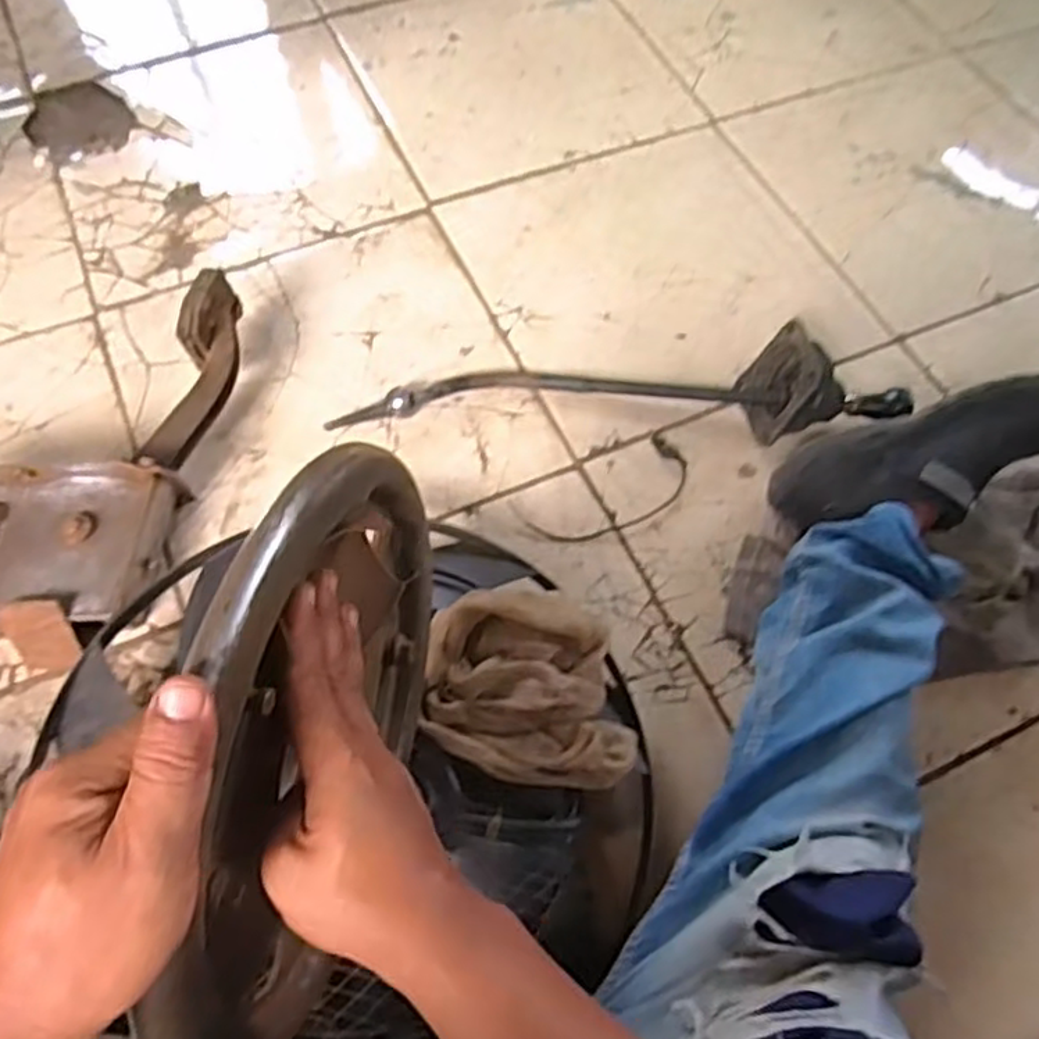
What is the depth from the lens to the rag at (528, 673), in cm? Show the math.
Opposite edges: (421, 729), (633, 730)
Actual size parallel to the image plane ≈ 16.6 cm
Size in pixels = √((633 - 421)² + (730 - 729)²) = 212 px
Focal length ≈ 850 px
Distance = focal length × actual size / size in pixels = 850 × 16.6 / 212 = 66.6 cm
